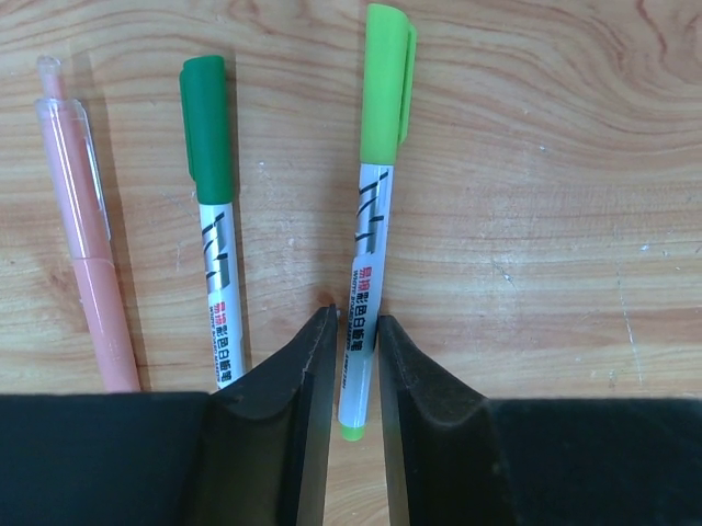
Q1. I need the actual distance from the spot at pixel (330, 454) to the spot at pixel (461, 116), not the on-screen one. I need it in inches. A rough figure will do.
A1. That's roughly 5 inches.

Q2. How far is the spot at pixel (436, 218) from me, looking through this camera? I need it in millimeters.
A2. It's about 140 millimeters away.

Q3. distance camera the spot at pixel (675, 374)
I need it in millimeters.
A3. About 154 millimeters.

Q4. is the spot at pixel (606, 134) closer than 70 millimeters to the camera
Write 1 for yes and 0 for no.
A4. 0

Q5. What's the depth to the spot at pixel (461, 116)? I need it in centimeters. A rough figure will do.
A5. Its depth is about 13 centimeters.

